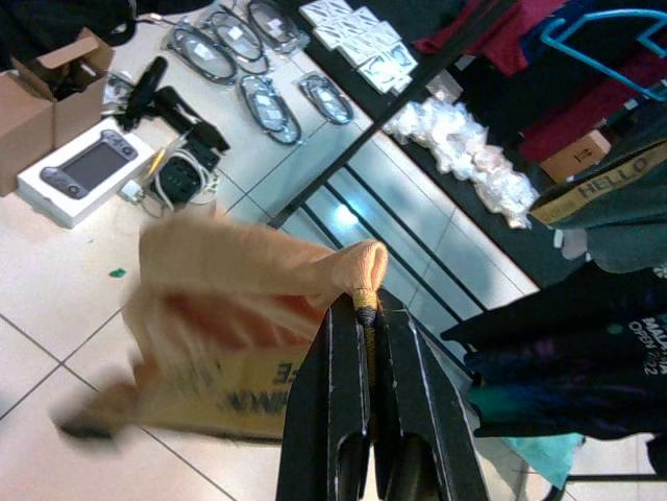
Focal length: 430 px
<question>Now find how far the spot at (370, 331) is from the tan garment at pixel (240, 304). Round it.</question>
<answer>It's about 7 centimeters.</answer>
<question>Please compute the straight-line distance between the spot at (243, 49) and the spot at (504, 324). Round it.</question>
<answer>approx 99 centimeters</answer>
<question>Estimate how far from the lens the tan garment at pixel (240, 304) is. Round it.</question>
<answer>It's roughly 15 centimeters from the lens.</answer>
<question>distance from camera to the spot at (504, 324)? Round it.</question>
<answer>Maybe 92 centimeters.</answer>
